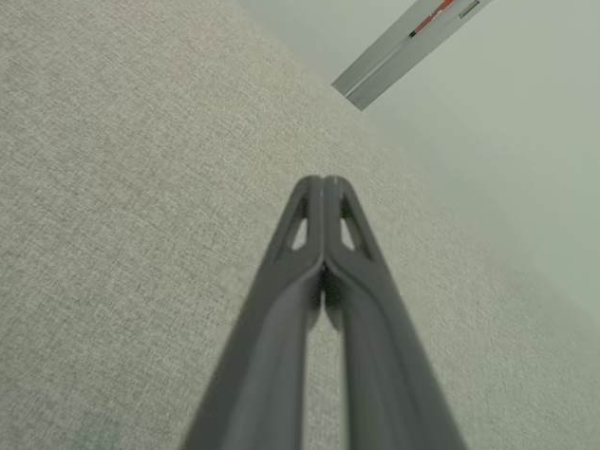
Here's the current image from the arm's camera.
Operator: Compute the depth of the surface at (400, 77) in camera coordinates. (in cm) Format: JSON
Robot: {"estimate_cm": 75.3}
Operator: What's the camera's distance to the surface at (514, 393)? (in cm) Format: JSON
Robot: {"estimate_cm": 35.0}
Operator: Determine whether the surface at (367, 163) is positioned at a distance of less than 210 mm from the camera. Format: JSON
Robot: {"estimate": false}
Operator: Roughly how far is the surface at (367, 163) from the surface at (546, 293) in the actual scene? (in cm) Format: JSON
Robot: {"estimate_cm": 29.6}
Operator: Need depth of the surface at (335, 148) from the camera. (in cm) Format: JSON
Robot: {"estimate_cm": 36.6}
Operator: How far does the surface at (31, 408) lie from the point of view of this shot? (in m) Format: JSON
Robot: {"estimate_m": 0.158}
